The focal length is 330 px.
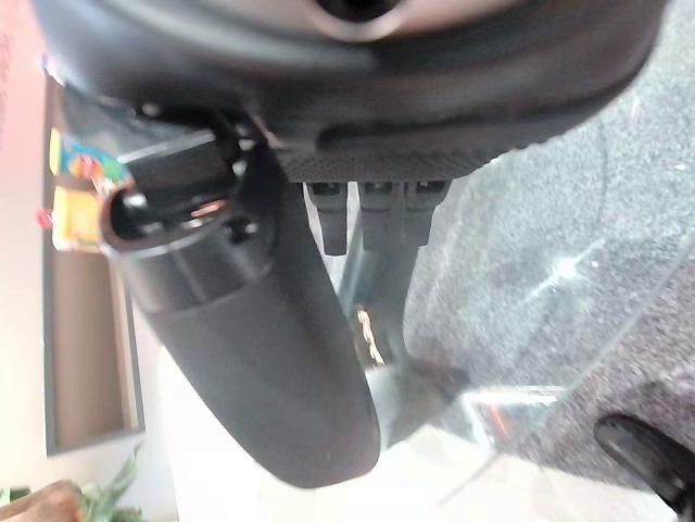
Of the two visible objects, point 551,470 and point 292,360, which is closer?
point 292,360

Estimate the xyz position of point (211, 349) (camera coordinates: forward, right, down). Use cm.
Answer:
(6.7, -2.8, 1.6)

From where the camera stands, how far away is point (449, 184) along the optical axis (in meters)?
0.096

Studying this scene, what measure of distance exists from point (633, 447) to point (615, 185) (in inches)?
15.60

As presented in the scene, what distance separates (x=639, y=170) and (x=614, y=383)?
0.329 metres

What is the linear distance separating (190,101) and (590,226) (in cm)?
65.3

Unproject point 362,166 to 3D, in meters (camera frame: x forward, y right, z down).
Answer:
(0.071, 0.003, -0.022)

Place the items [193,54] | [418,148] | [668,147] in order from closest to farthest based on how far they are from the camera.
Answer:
[193,54] < [418,148] < [668,147]

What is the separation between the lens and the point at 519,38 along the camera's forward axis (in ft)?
0.140

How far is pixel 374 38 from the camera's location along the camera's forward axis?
0.142 feet

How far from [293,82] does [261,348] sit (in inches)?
2.00

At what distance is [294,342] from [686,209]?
0.636 meters

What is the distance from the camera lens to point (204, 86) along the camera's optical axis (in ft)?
0.147

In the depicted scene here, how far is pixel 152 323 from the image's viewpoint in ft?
0.217

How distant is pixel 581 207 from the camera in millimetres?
553

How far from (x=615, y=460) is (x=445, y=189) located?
2.099 ft

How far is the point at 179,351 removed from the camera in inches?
2.70

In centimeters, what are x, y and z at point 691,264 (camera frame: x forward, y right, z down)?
(45.4, 48.3, -0.7)

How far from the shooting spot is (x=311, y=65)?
44mm

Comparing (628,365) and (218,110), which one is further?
(628,365)

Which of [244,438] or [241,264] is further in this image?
[244,438]

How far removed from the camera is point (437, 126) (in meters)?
0.058

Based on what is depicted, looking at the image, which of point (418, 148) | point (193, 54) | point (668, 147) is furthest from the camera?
point (668, 147)
